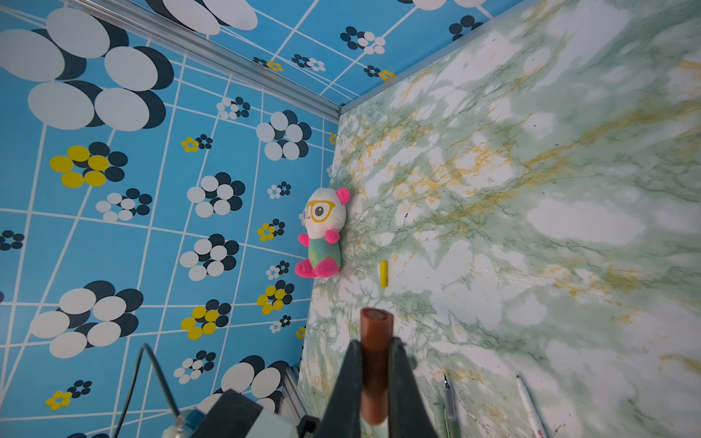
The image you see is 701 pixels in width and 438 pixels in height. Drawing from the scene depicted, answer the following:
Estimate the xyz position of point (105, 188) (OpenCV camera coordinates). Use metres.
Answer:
(-0.519, -0.044, 0.477)

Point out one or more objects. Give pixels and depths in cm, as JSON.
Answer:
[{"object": "plush panda", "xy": [322, 231], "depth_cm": 53.0}, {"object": "yellow cap", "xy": [383, 273], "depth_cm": 42.9}, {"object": "brown pen cap", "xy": [374, 338], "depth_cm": 8.8}]

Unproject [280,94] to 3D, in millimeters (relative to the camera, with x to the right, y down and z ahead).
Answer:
(-238, -296, 648)

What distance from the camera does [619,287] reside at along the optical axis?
202 mm

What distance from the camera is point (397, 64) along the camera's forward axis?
0.503 m

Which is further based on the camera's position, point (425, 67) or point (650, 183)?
point (425, 67)

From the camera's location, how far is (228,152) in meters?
0.598

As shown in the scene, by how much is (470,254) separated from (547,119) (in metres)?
0.164

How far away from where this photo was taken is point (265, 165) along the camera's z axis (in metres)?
0.648

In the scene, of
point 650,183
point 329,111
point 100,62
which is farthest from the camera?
point 329,111

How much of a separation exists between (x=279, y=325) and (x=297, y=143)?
488 mm

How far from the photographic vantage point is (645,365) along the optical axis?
0.184 m

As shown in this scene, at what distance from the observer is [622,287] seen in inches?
7.88

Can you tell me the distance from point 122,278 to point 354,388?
2.192 feet

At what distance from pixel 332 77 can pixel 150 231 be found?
0.516 m

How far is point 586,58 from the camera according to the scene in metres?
0.244

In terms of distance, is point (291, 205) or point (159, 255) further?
point (291, 205)

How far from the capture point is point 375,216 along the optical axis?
48.1cm
